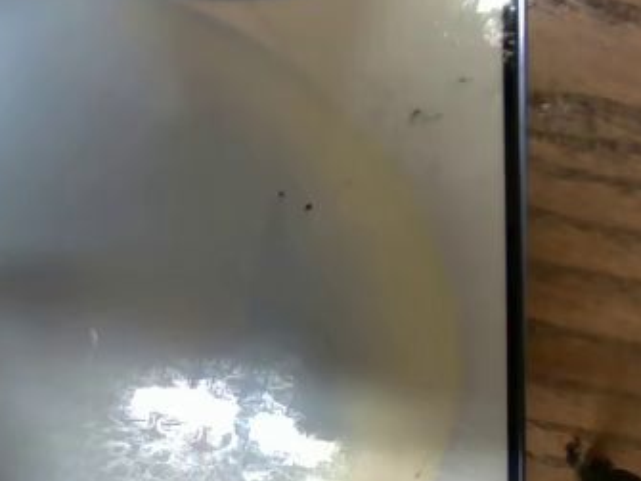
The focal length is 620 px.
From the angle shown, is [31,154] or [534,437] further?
[534,437]

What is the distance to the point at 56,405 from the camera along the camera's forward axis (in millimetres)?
84

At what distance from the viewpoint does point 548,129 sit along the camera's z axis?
0.077 metres

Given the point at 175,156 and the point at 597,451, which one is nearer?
the point at 175,156

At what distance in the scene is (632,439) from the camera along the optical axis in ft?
0.307

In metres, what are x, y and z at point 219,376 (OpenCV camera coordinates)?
(-0.014, 0.018, 0.083)

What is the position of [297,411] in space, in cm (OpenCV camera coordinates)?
(-0.3, 2.4, 8.5)

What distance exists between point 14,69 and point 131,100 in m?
0.013

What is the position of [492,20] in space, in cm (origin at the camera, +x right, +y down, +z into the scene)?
(1.9, -2.4, 7.1)

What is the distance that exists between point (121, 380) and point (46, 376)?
1.0cm

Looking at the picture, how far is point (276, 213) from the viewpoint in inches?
3.00

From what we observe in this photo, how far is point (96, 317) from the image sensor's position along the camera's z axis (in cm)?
8.0

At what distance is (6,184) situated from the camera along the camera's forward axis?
0.074m

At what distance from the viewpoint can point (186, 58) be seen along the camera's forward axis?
7.0 centimetres

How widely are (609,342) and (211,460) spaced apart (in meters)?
0.059

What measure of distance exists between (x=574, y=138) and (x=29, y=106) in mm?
65

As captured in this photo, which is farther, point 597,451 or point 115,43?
point 597,451

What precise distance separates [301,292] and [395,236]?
0.045ft

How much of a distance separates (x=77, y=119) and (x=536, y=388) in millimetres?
71

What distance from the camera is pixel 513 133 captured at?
7.6cm

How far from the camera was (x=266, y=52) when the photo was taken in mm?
70
